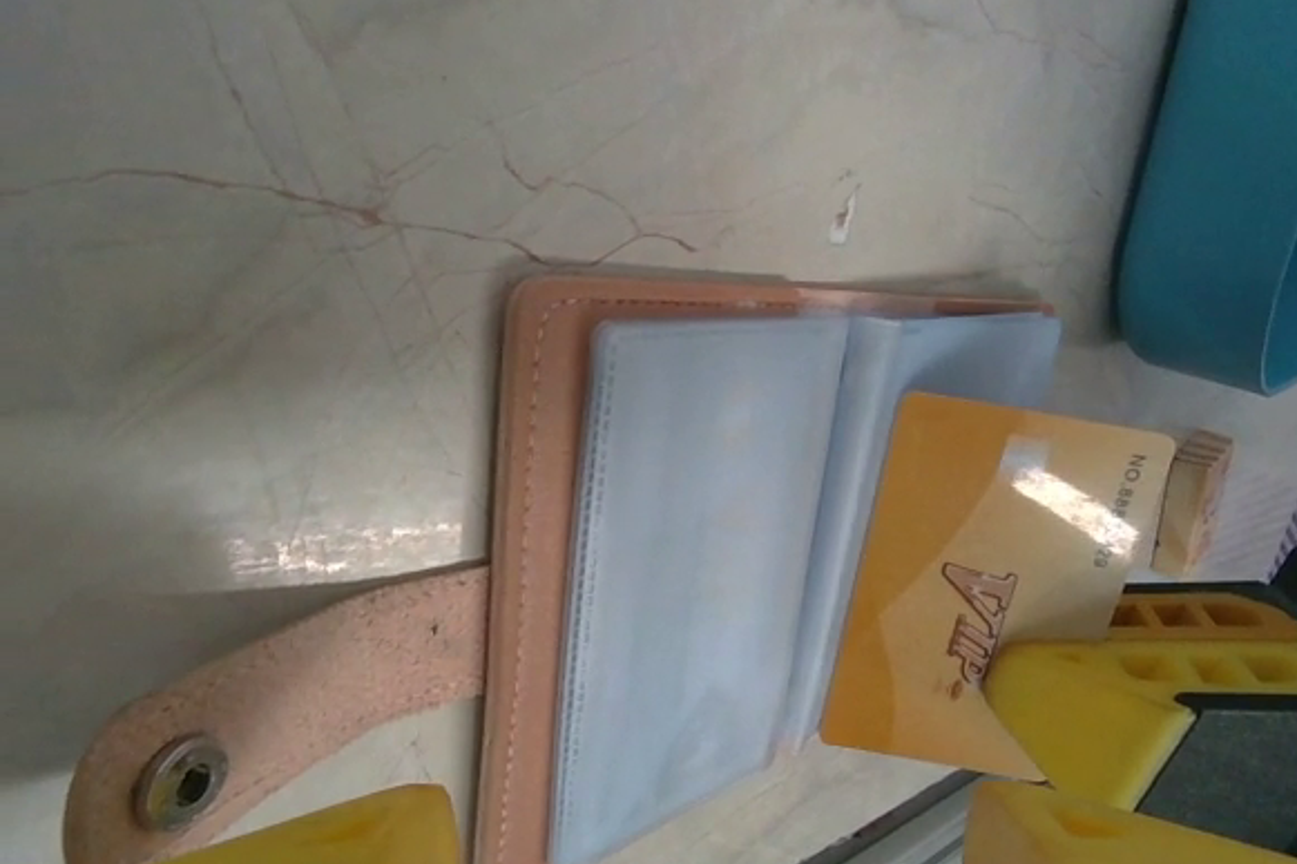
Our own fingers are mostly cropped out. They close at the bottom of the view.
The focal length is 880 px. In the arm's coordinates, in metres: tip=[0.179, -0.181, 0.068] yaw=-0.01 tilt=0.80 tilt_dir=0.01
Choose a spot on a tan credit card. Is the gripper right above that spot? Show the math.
Tan credit card: pixel (1014, 516)
Going straight down, the gripper lands at: (441, 634)
Gap right in the picture ~ 0.107 m
Gap up in the picture ~ -0.008 m (measured parallel to the ground, though from here the point appears above the landing spot)
Picture right, in the arm's axes = (cos(yaw), sin(yaw)) = (cos(-0.01), sin(-0.01)) = (1.000, -0.010)
Picture up, in the arm's axes = (-sin(yaw), cos(yaw)) = (0.010, 1.000)
Move = gap right * picture right + gap up * picture up = 0.107 * (1.000, -0.010) + (-0.008) * (0.010, 1.000) = (0.107, -0.009) m
New position = tip + move = (0.179, -0.181) + (0.107, -0.009) = (0.286, -0.190) m
Length of the move = sqrt(0.107**2 + (-0.009)**2) = 0.107 m
Lined up (within 0.02 m)? 0.107 >= 0.02, so no
